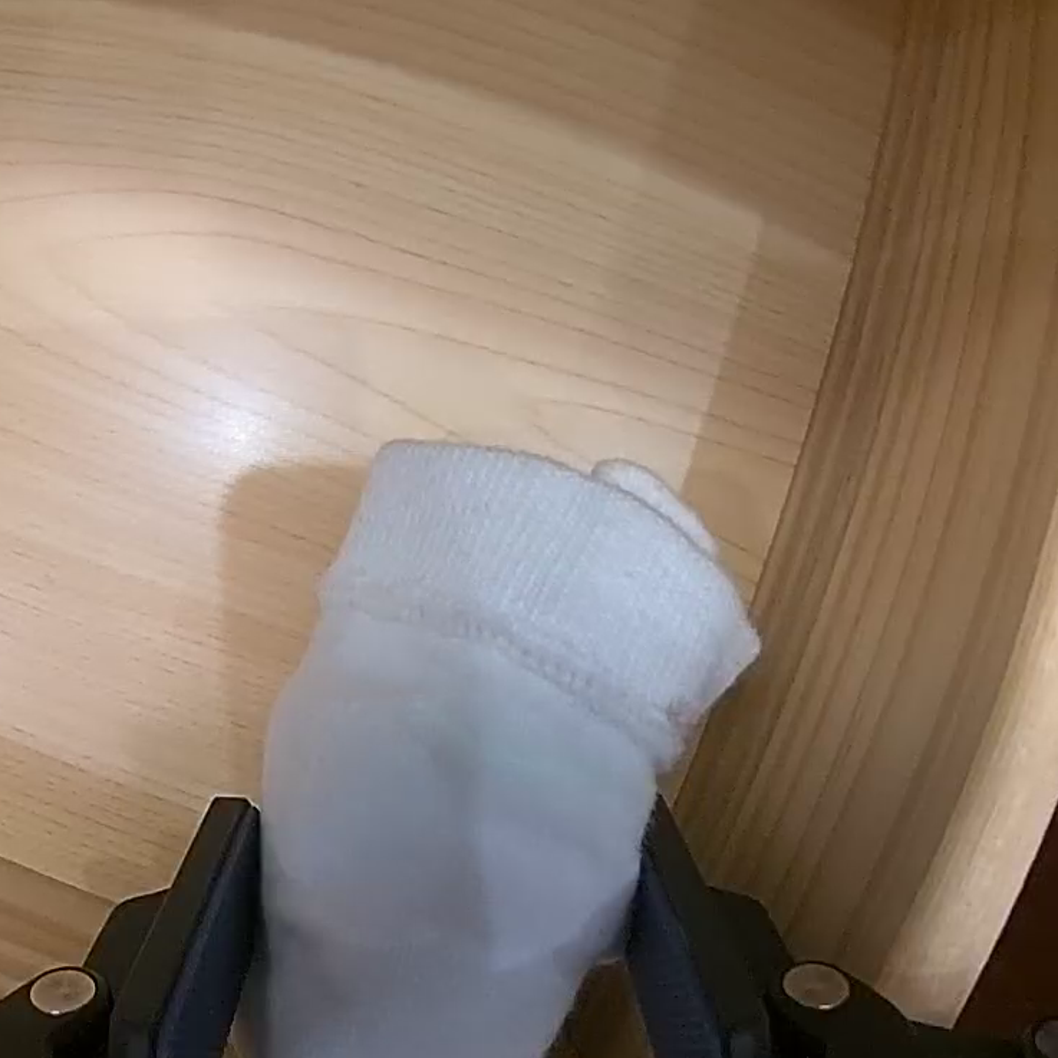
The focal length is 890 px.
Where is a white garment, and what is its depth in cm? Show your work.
Location: (529, 633)
Edge pixels: (269, 732), (633, 887)
Apparent size = √((633 - 269)² + (887 - 732)²) = 396 px
Real size ≈ 4.4 cm
Depth = focal length × real size / apparent size = 890 × 4.4 / 396 = 9.9 cm
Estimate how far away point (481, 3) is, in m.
0.124
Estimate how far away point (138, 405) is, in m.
0.132
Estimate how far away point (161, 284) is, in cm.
12.9
